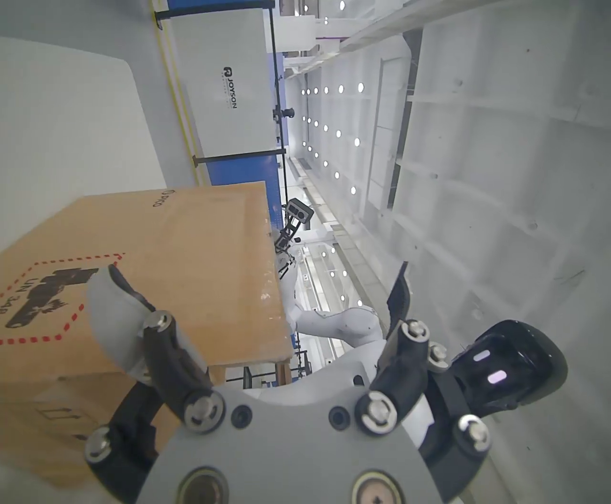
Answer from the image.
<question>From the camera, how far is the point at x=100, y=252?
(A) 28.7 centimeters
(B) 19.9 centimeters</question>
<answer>(B) 19.9 centimeters</answer>
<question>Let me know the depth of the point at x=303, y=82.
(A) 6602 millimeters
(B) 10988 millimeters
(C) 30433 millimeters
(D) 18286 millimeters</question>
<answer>(A) 6602 millimeters</answer>
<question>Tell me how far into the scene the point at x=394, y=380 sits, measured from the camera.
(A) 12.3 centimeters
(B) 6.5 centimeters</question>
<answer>(B) 6.5 centimeters</answer>
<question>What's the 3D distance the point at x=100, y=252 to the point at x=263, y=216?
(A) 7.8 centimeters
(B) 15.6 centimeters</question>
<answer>(B) 15.6 centimeters</answer>
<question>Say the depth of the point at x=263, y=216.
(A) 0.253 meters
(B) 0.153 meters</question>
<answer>(A) 0.253 meters</answer>
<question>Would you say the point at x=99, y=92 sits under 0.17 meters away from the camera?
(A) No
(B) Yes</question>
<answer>(A) No</answer>
